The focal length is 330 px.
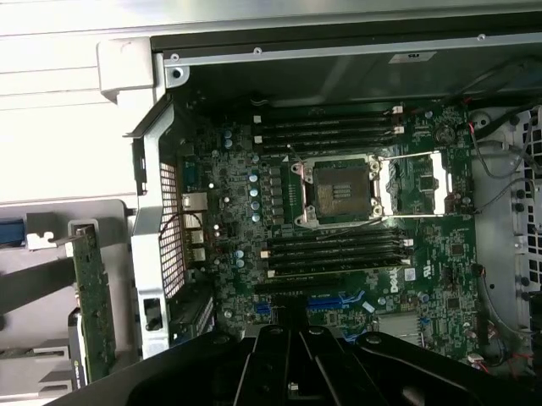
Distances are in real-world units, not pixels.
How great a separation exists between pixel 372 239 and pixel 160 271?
0.757 feet

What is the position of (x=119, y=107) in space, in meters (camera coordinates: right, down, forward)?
(-0.092, -0.061, 0.203)

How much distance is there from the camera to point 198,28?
1.180 feet

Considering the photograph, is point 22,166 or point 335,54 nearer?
point 335,54

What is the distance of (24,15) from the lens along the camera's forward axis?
1.179 ft

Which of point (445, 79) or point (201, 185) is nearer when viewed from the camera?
point (445, 79)

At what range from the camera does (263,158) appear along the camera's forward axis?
1.144 ft

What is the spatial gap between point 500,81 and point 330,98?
0.514 ft

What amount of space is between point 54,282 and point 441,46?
1.275ft

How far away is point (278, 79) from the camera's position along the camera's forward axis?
0.27 m

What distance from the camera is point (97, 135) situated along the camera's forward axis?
1.197 feet

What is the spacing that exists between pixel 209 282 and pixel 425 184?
9.89 inches

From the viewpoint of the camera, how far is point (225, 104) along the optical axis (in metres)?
0.32

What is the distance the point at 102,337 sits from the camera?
321mm

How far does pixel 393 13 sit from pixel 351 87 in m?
0.12

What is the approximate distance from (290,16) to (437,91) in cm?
17.5

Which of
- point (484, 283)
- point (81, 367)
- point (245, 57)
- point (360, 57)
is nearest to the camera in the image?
point (245, 57)

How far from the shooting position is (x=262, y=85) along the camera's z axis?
286 mm

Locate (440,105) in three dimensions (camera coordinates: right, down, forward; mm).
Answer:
(182, -109, 352)

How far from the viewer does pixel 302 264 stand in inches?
13.79

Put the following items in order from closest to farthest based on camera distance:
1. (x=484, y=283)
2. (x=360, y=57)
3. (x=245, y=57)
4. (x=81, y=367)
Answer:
(x=245, y=57), (x=360, y=57), (x=81, y=367), (x=484, y=283)

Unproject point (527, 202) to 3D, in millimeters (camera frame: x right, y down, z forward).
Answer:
(279, -5, 357)
